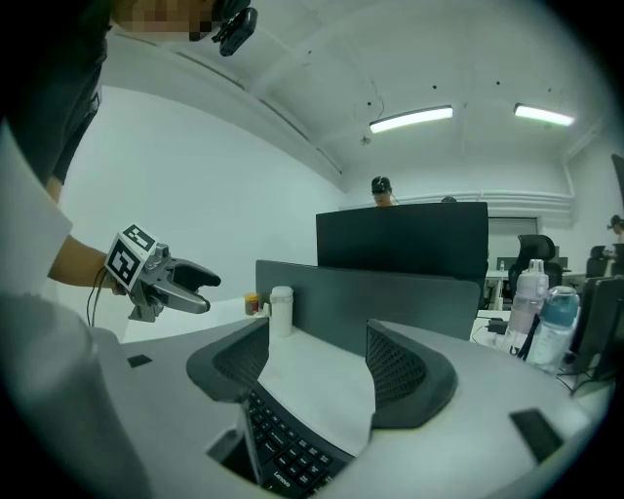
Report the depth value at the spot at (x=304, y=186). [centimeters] Close to 226.2 centimeters.
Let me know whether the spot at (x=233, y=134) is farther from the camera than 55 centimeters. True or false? True
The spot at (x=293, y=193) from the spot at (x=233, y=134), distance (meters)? Close to 1.109 meters.
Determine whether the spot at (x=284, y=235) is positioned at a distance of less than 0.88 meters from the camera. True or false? False
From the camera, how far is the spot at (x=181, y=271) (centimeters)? Approximately 23.4 centimeters.
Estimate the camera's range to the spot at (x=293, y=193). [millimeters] Depth: 2064 millimeters.
